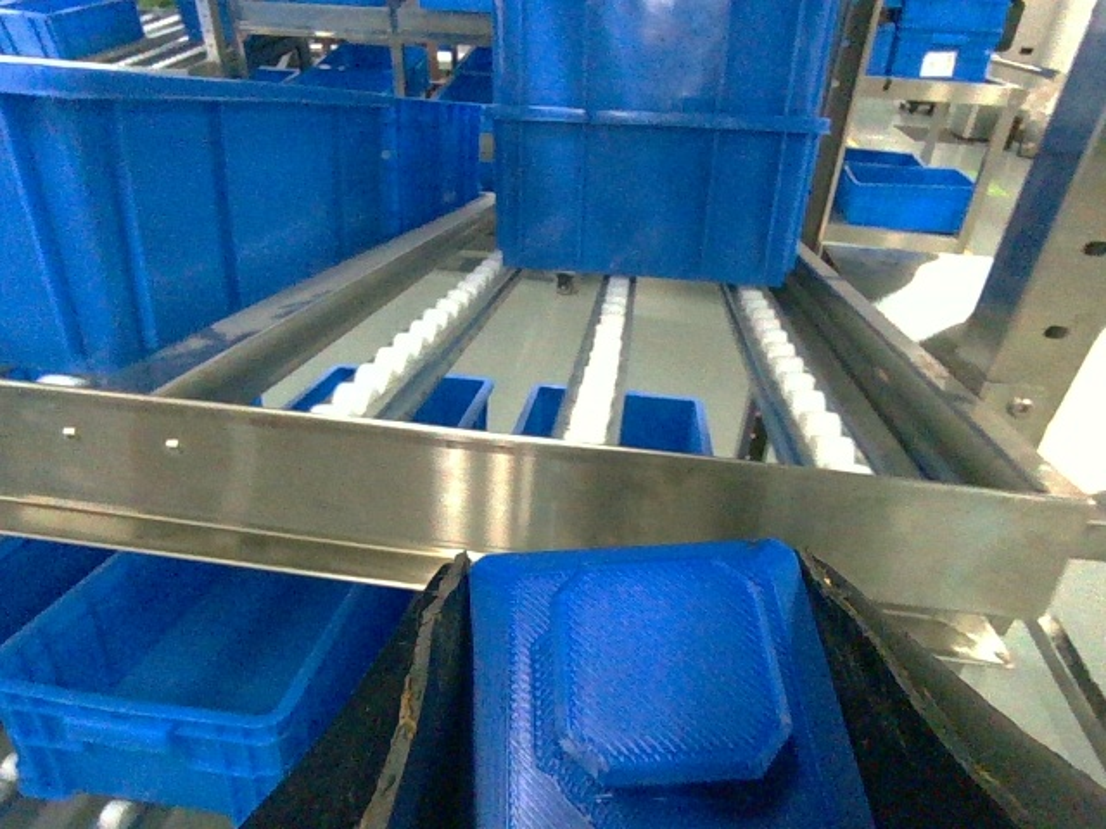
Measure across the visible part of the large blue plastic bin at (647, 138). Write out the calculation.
Actual span ≈ 32.6 cm
Edge pixels: (494, 134), (818, 143)
Span in the image = sqrt((818 - 494)^2 + (143 - 134)^2) = 324 px
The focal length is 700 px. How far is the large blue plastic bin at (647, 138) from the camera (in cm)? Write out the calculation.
Distance from the camera = focal length * actual span / span in the image = 700 * 32.6 / 324 = 70.4 cm
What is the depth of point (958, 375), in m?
0.450
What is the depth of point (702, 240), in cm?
74.1
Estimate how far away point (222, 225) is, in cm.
49.5
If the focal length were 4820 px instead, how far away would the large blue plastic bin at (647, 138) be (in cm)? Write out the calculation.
Distance from the camera = focal length * actual span / span in the image = 4820 * 32.6 / 324 = 485.0 cm
